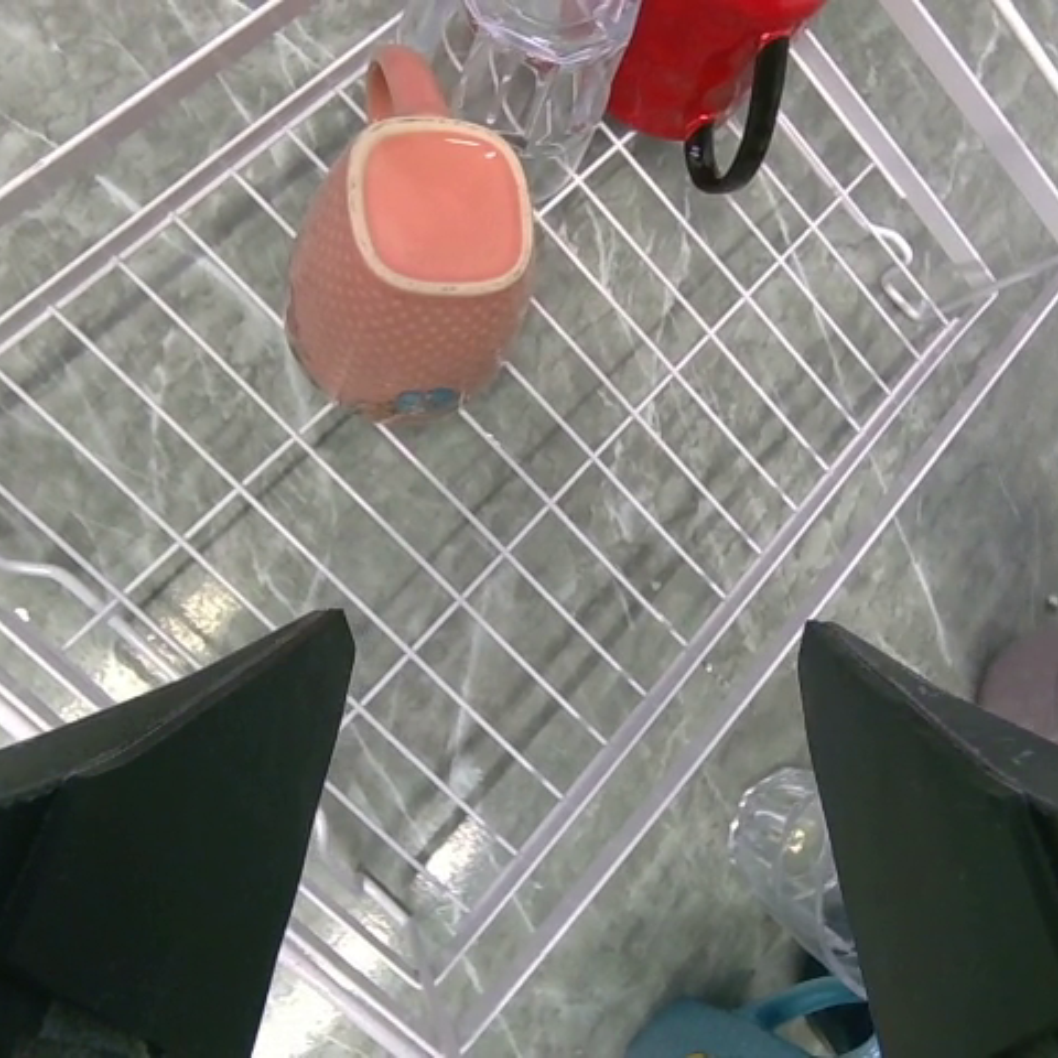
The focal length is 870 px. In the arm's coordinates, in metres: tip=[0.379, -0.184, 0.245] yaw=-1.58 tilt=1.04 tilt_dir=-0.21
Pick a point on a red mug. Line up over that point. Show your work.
Red mug: pixel (702, 54)
Going straight down, the gripper lands at: (418, 639)
Error right in the picture ≈ 0.082 m
Error up in the picture ≈ 0.217 m
Picture right, in the arm's axes = (cos(yaw), sin(yaw)) = (cos(-1.58), sin(-1.58)) = (-0.009, -1.000)
Picture up, in the arm's axes = (-sin(yaw), cos(yaw)) = (1.000, -0.009)
Move = error right * picture right + error up * picture up = 0.082 * (-0.009, -1.000) + 0.217 * (1.000, -0.009) = (0.216, -0.084) m
New position = tip + move = (0.379, -0.184) + (0.216, -0.084) = (0.595, -0.268) m
Distance to move = sqrt(0.216^2 + (-0.084)^2) = 0.232 m
Already lined up (within 0.02 m)? 0.232 >= 0.02, so no
